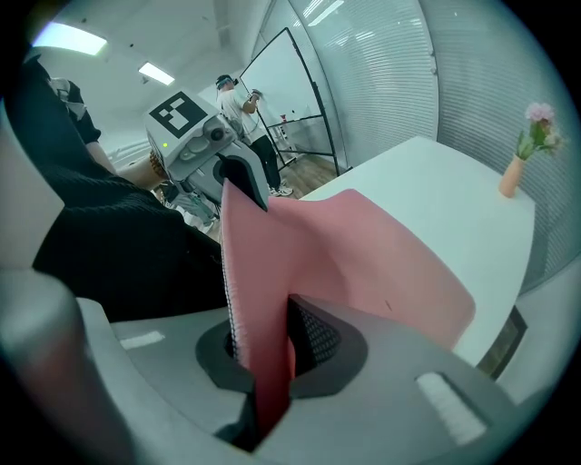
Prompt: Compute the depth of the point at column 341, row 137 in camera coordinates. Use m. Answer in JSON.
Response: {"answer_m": 1.418}

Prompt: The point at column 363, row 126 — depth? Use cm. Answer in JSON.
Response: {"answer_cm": 103.7}

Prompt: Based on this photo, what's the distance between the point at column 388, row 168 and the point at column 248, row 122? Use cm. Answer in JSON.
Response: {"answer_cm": 157.7}

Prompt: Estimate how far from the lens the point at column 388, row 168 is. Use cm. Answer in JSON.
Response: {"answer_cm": 40.3}

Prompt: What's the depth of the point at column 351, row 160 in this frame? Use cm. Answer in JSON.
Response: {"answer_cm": 153.0}

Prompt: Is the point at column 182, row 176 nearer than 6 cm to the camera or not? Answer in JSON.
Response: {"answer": false}

